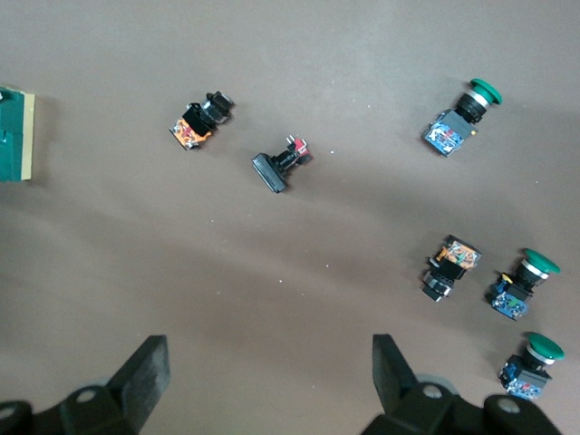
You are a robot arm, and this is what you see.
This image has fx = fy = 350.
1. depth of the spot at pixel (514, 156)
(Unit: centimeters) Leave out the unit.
38.3
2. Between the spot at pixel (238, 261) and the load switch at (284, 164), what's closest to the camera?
load switch at (284, 164)
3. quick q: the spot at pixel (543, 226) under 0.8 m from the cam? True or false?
true
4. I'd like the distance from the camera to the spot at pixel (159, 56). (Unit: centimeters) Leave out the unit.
42.4
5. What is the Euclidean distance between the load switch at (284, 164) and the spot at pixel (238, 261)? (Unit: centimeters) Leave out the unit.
15.1
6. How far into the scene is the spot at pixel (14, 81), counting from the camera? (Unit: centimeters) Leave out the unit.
46.7
